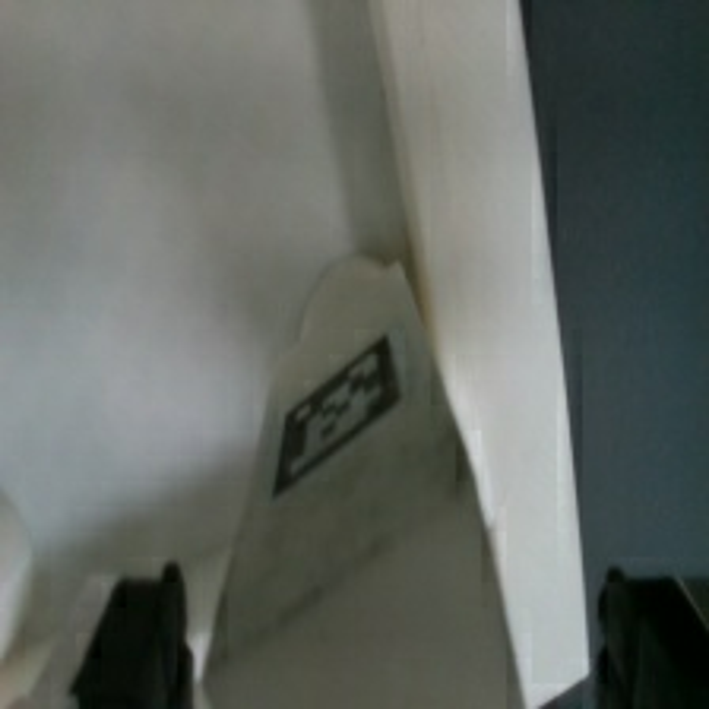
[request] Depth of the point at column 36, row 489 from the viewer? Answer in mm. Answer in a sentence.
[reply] It's about 136 mm away.
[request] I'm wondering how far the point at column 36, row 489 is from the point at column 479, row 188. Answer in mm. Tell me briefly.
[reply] Somewhere around 124 mm.
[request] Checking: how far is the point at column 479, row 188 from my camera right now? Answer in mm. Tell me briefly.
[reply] Looks like 109 mm.
